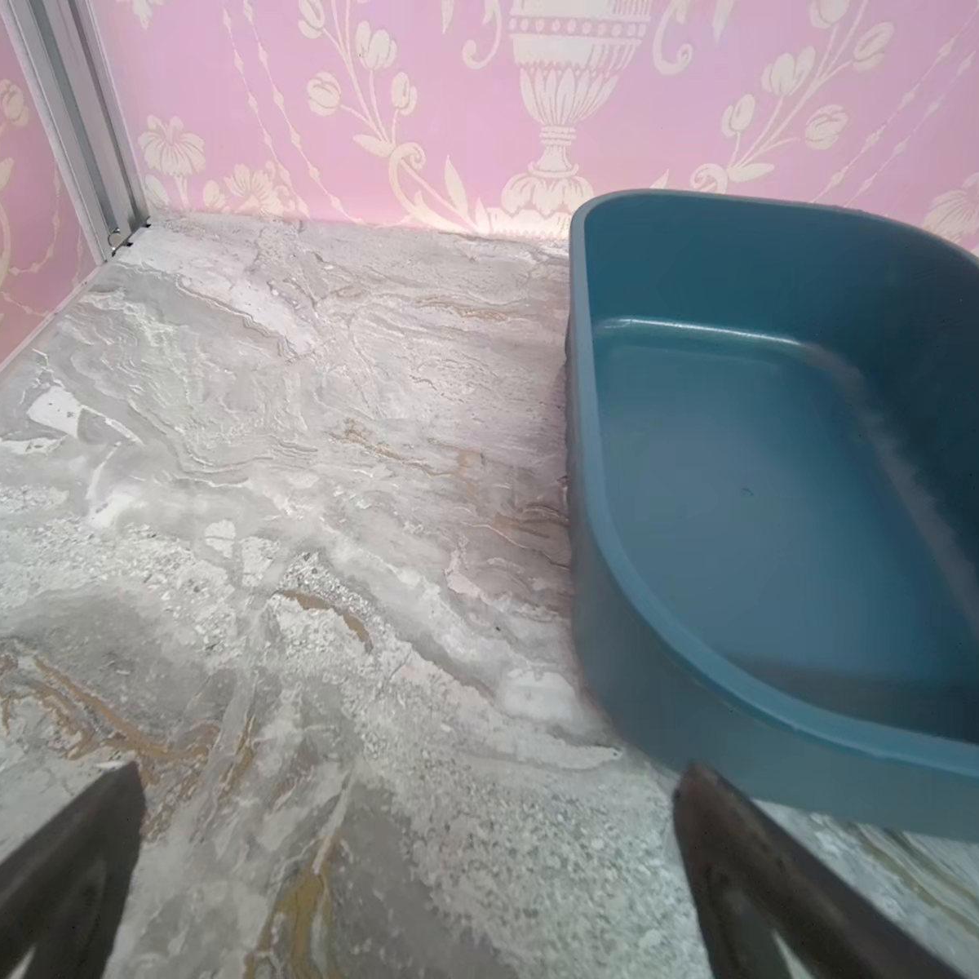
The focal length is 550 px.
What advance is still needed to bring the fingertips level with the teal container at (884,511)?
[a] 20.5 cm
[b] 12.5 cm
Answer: [b]
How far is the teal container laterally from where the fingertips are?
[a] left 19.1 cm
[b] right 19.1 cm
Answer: [b]
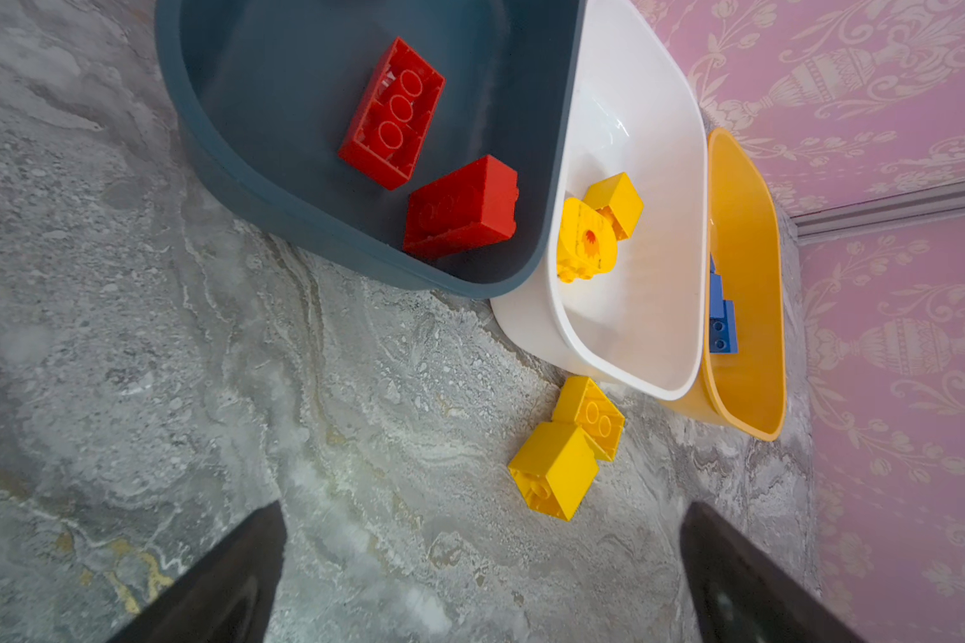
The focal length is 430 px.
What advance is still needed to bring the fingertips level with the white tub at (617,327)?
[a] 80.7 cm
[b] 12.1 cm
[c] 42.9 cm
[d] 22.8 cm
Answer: [d]
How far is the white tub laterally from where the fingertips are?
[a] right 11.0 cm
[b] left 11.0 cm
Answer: [a]
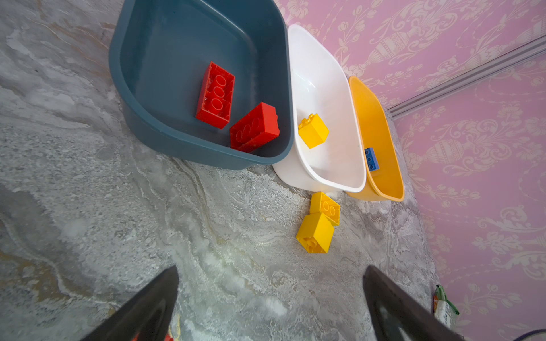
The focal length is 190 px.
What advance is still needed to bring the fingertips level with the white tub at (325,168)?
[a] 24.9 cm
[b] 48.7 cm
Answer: [a]
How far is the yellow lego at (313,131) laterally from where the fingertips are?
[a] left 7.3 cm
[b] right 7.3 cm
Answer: [b]
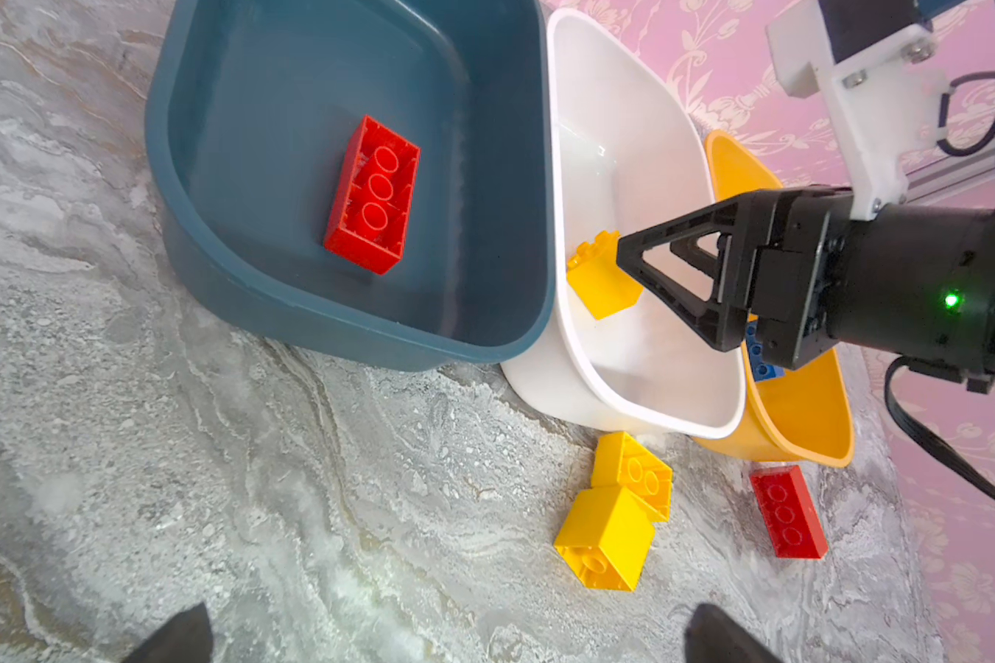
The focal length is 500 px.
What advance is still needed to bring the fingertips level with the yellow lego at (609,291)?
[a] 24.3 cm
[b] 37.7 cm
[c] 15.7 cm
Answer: [a]
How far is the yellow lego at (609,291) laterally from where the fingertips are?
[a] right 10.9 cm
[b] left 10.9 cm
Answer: [a]
